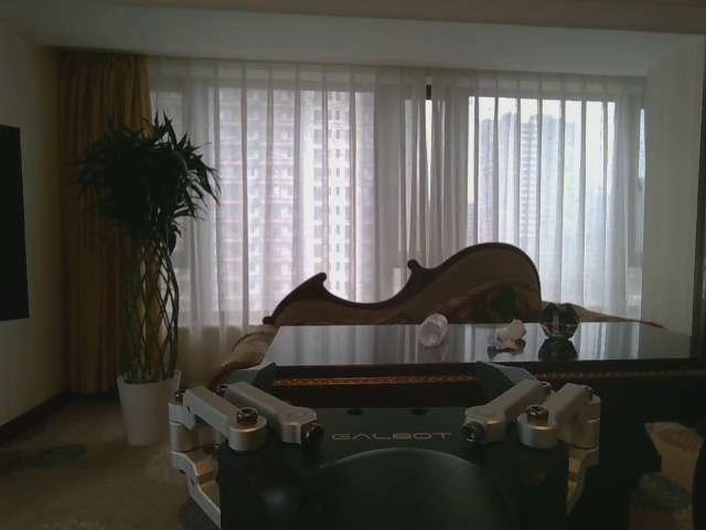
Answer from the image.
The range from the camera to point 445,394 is 0.91 m.
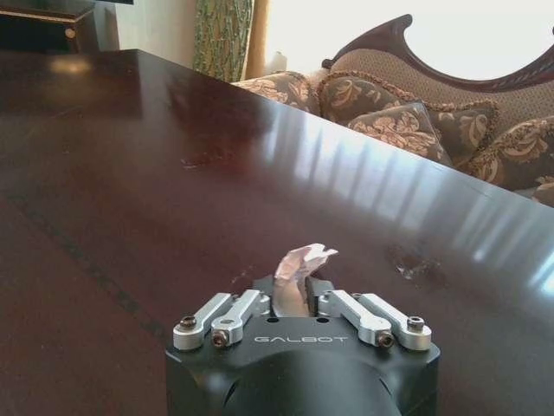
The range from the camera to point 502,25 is 1.33 m.
